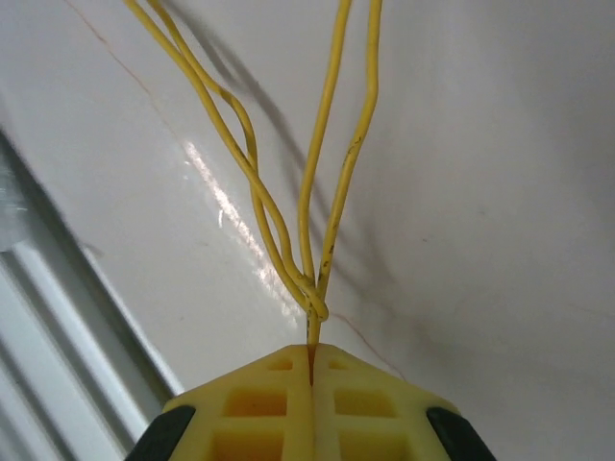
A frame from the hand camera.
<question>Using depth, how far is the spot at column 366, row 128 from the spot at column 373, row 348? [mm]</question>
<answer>~68 mm</answer>
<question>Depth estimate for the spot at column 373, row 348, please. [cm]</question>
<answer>~11.9 cm</answer>
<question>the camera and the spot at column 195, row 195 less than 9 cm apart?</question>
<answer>No</answer>
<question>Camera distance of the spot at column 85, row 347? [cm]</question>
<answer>~14.5 cm</answer>
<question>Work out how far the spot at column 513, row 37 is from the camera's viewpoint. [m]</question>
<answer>~0.101 m</answer>
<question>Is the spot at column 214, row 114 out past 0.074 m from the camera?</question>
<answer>Yes</answer>
